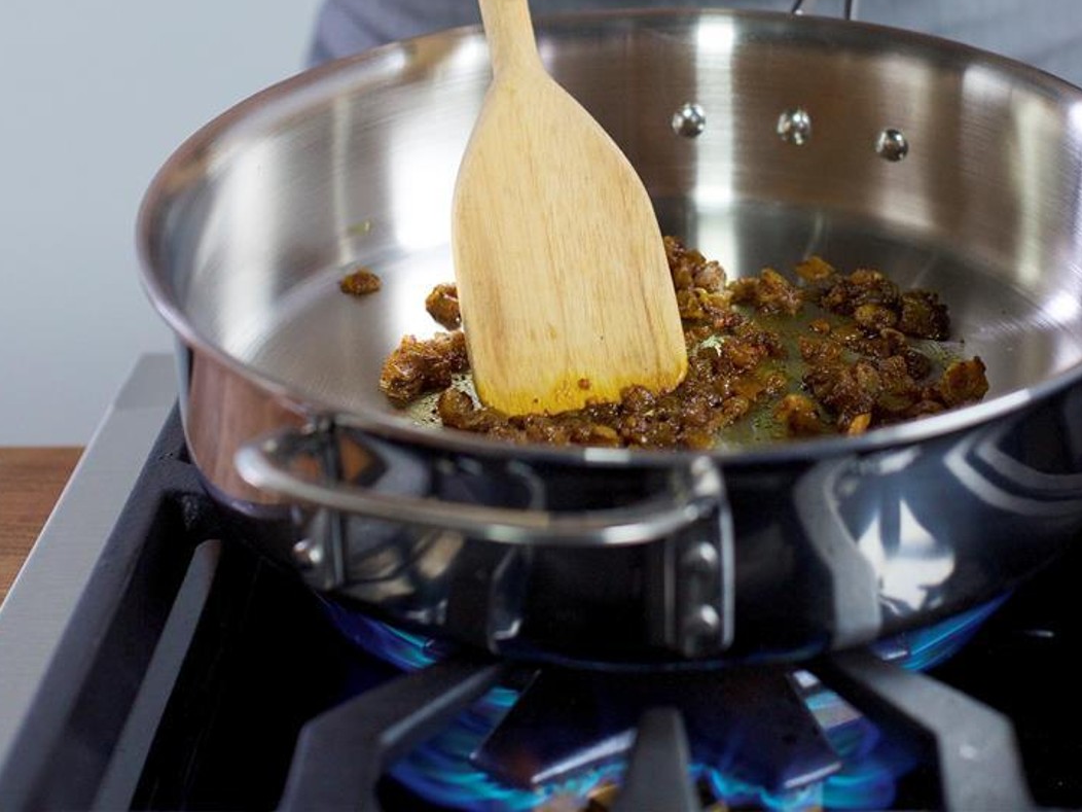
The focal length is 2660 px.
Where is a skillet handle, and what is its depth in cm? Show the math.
Location: (482, 520)
Endpoints: (240, 471), (726, 510)
Size in the image = √((726 − 240)² + (510 − 471)²) = 488 px
Real size ≈ 11.0 cm
Distance = focal length × real size / size in the image = 2660 × 11.0 / 488 = 60.0 cm
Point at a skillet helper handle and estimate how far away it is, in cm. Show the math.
Location: (642, 522)
Endpoints: (233, 461), (733, 570)
Size in the image = √((733 − 233)² + (570 − 461)²) = 512 px
Real size ≈ 11.9 cm
Distance = focal length × real size / size in the image = 2660 × 11.9 / 512 = 61.8 cm
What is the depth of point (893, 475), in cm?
63.3
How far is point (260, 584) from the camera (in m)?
0.73
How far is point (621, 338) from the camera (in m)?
0.80
